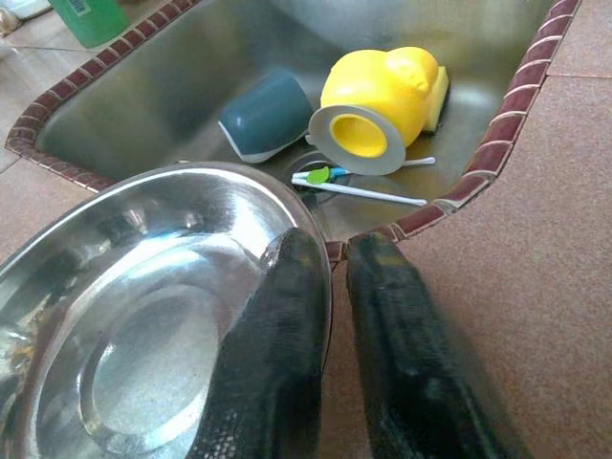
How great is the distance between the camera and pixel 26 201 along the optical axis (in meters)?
0.254

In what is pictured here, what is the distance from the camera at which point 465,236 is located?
0.132 m

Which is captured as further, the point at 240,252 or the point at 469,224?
the point at 240,252

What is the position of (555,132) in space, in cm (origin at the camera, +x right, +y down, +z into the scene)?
(9.8, -3.7, 14.9)

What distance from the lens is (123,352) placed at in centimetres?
15.0

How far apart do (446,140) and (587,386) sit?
31.6 cm

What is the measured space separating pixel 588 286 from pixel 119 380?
16.0 centimetres

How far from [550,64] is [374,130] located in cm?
18.1

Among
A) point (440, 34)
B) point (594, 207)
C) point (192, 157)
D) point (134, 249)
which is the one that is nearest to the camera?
point (594, 207)

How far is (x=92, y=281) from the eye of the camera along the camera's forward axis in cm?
17.1

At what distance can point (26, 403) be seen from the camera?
0.474ft

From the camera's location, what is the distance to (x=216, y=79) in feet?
1.621

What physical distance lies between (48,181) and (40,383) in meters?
0.164

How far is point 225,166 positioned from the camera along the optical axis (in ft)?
0.503

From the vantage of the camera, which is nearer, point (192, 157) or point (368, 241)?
point (368, 241)

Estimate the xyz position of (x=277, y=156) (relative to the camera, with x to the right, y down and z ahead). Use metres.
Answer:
(-0.033, -0.081, 0.450)

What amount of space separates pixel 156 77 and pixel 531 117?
41.0 cm

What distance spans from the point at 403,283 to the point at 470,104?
361mm

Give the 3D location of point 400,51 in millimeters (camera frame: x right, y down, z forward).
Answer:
(79, -147, 321)

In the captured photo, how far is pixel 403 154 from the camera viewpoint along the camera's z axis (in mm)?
350

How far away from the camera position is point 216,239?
16.6 centimetres

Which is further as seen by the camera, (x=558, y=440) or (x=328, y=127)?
(x=328, y=127)

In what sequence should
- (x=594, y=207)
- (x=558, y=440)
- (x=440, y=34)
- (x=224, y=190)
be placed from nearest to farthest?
(x=558, y=440) < (x=594, y=207) < (x=224, y=190) < (x=440, y=34)
